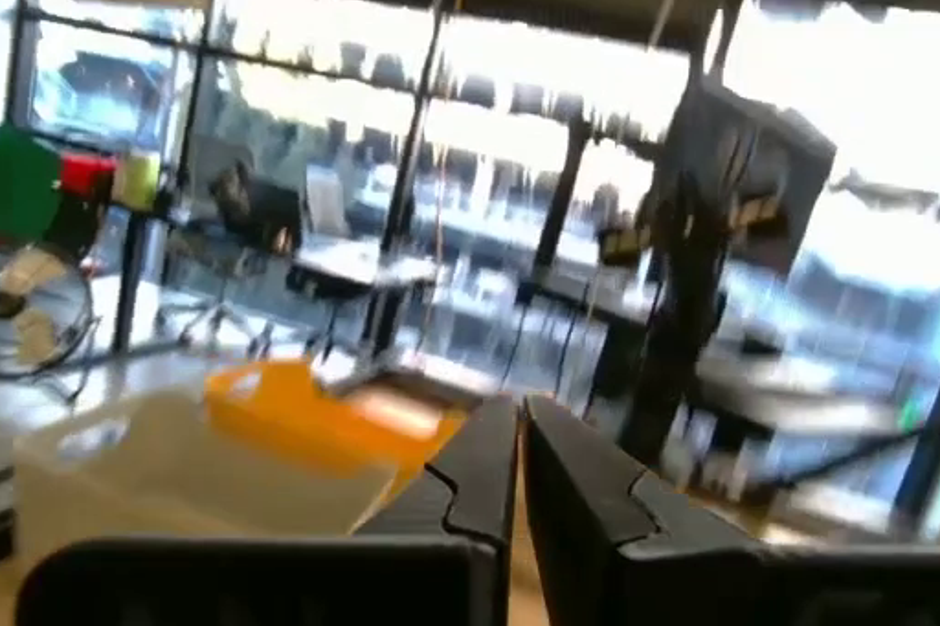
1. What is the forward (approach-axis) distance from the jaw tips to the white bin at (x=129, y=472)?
10.1 inches
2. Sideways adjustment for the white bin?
left by 9.6 inches
